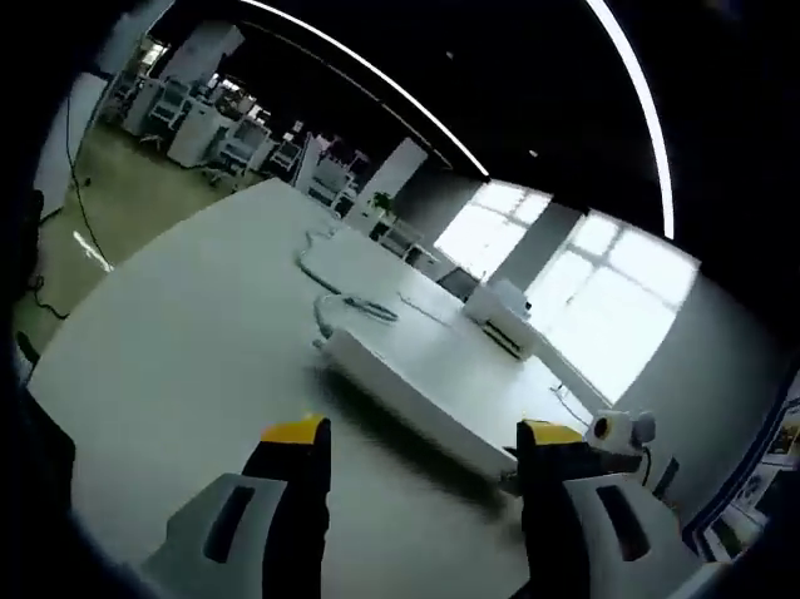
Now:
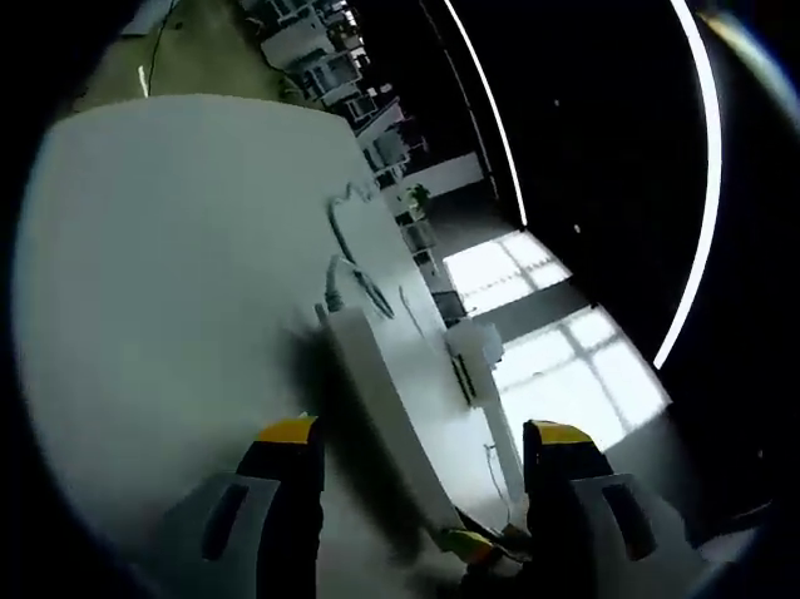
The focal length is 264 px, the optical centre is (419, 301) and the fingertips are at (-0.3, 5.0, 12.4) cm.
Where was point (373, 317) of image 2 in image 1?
[374, 330]
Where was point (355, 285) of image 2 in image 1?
[348, 310]
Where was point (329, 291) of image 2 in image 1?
[321, 327]
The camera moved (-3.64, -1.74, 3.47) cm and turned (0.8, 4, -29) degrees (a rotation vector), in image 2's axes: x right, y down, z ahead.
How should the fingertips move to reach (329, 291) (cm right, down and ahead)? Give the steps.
In image 1: (321, 327)
Lens distortion: too large to triangulate
Estimated depth ~ 17.4 cm
Right of the camera ~ -6.2 cm
Down from the camera ~ -0.7 cm
Offset = (right, down, depth) - fingertips = (-6.2, -0.7, 17.4) - (-0.3, 5.0, 12.4) = (-5.9, -5.7, 5.0) cm
Would the fingertips close on that exact spot? no
